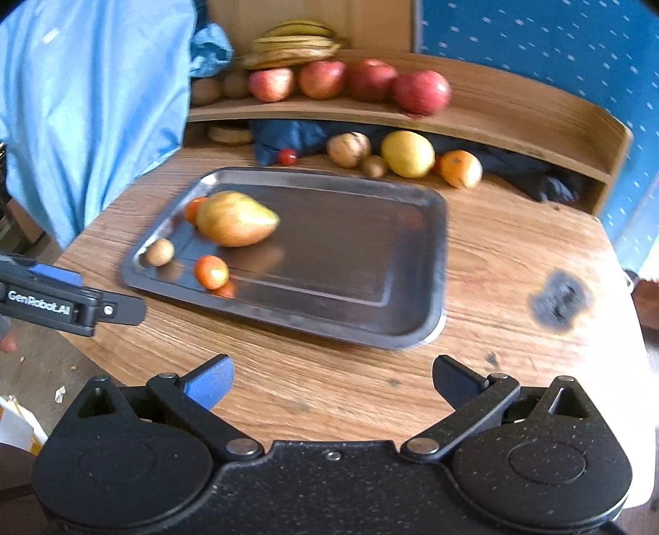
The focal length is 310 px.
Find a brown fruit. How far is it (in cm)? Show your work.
Position in the image: (230, 218)
Opposite edges: (220, 245), (250, 197)
Span in the image = sqrt((250 - 220)^2 + (245 - 197)^2) = 57 px
Actual span ≈ 5.1 cm
Depth = focal length * actual span / span in the image = 310 * 5.1 / 57 = 27.7 cm
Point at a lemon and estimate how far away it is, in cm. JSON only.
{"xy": [408, 153], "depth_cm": 31.9}
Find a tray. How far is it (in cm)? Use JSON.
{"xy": [351, 266], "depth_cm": 26.4}
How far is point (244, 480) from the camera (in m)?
0.046
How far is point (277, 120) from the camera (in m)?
0.377
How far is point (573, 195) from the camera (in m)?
0.300
